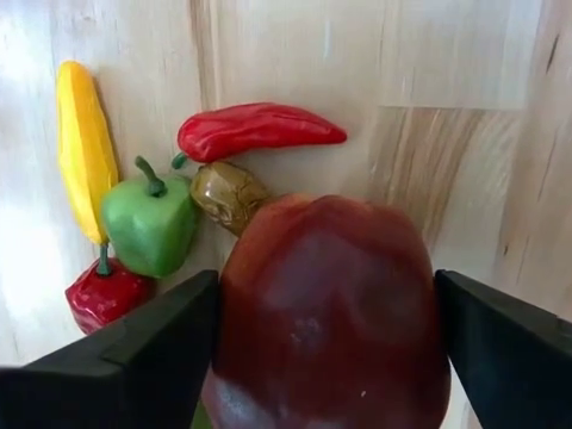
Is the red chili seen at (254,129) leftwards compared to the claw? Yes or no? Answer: yes
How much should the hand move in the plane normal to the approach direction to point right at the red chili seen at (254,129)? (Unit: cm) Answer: 2.2 centimetres to the left, 4.0 centimetres up
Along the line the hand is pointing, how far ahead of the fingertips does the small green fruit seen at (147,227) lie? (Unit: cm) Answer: 1.6 centimetres
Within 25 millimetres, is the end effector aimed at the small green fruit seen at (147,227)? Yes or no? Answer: no
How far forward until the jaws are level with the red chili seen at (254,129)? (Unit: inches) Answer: 1.0 inches
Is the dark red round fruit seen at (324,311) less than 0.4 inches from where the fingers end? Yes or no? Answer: no
